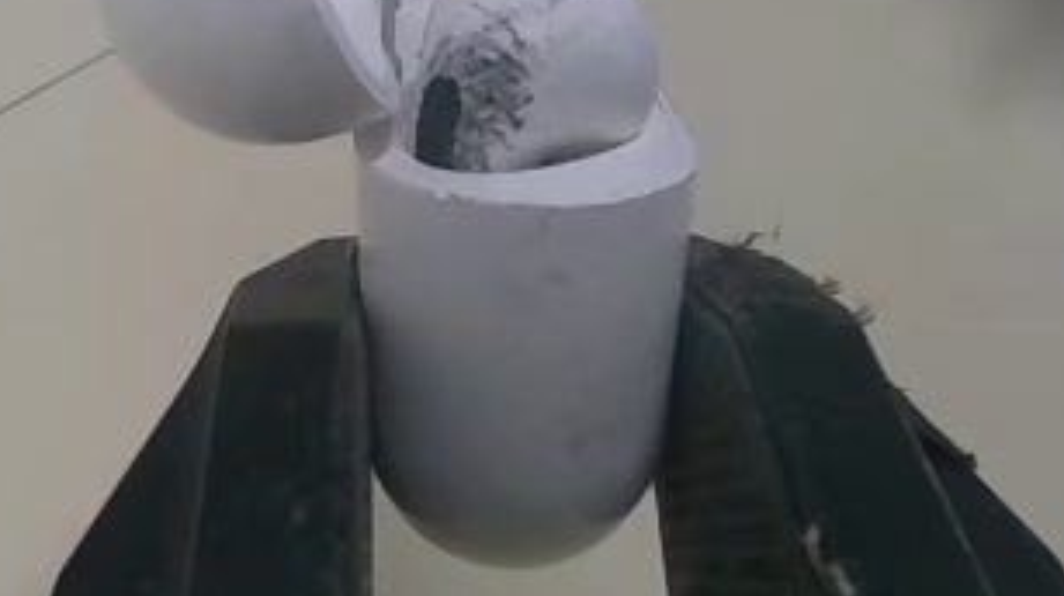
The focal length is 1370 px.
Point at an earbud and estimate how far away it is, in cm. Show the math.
Position in the image: (538, 64)
Endpoints: (421, 55), (656, 55)
Span in the image = 656 - 421 = 235 px
Physical span ~ 1.3 cm
Distance from the camera = focal length * physical span / span in the image = 1370 * 1.3 / 235 = 7.6 cm
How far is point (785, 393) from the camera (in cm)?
7.1
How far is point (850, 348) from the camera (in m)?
0.074
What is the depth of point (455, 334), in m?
0.077
